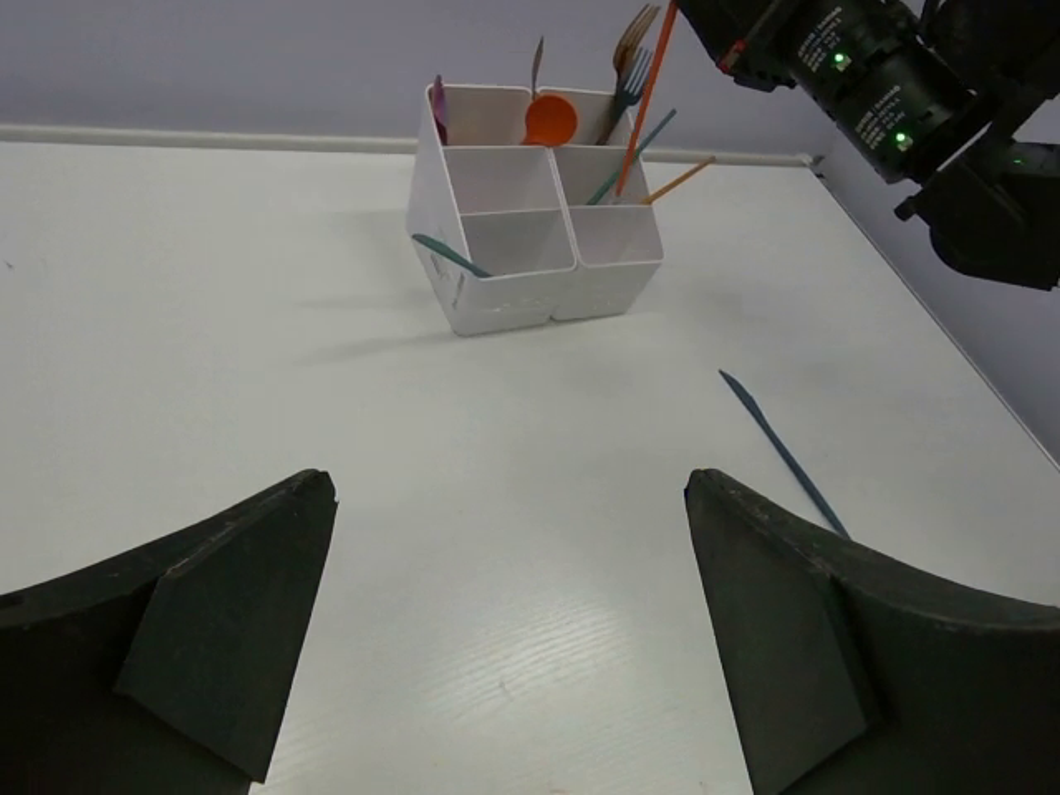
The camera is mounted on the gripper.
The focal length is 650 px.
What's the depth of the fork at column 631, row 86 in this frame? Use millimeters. 565 millimeters
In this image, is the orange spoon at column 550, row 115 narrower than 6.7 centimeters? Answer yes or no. yes
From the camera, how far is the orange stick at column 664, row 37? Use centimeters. 44.9 centimeters
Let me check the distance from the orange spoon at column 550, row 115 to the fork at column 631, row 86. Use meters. 0.105 meters
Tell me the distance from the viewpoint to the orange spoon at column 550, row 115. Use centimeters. 51.0 centimeters
